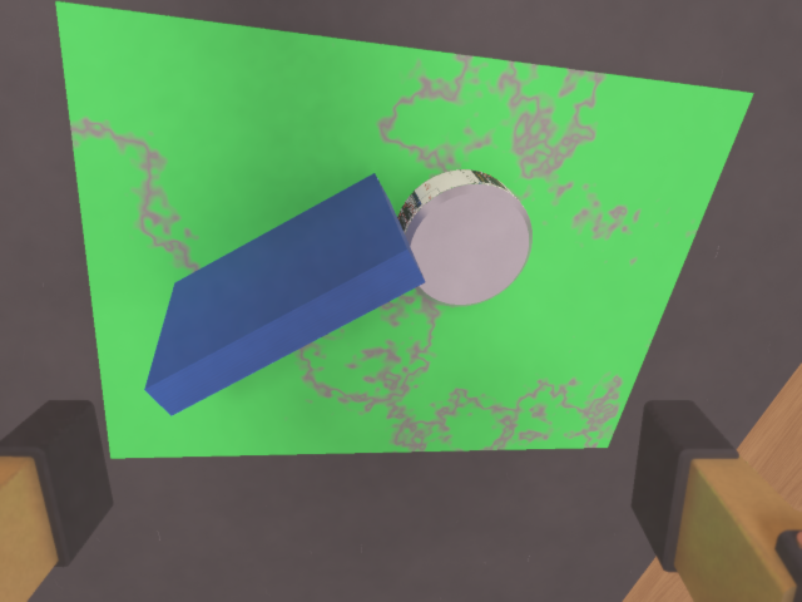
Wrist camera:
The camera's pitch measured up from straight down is 32 degrees.
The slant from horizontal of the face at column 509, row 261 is 0 degrees.
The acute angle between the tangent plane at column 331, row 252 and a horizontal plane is 90 degrees.
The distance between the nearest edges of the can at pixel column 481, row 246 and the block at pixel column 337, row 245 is 0.8 centimeters.
